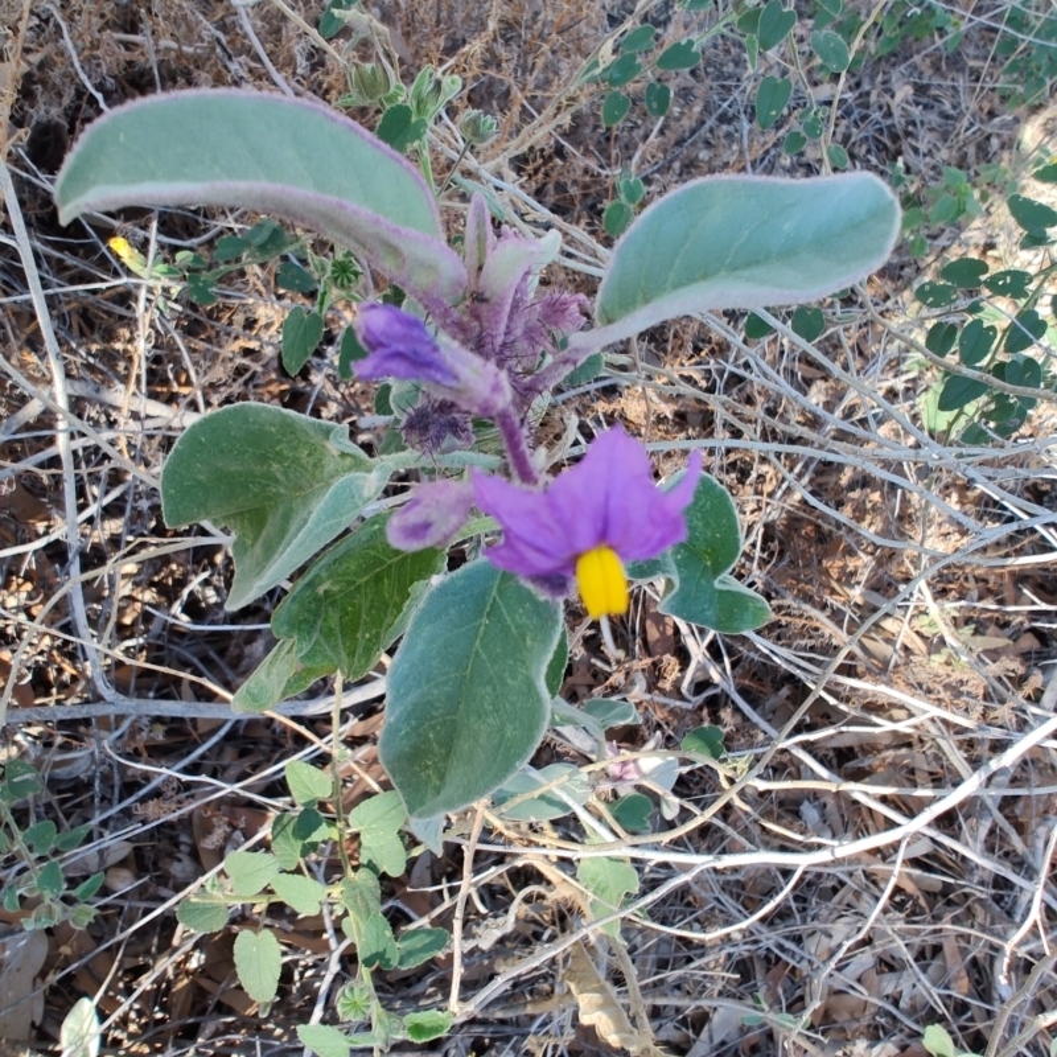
1. From the viewpoint of this shot, is the yellow stamen cone under 9 cm away?
no
2. the depth at the small green leaf at pixel 467,689?
About 23.2 cm.
3. Estimate the camera's range to the large oval leaf at pixel 266,177.
The large oval leaf at pixel 266,177 sits about 18.5 cm away.
4. Where along the depth axis is the purple flower bud at pixel 427,361, counting from the camera?
The purple flower bud at pixel 427,361 sits about 18.9 cm away.
5. What is the depth value of the purple flower at pixel 589,519?
18.3 cm or so.
6. Find out if the surface at 880,238 is farther than 10 cm from the camera
yes
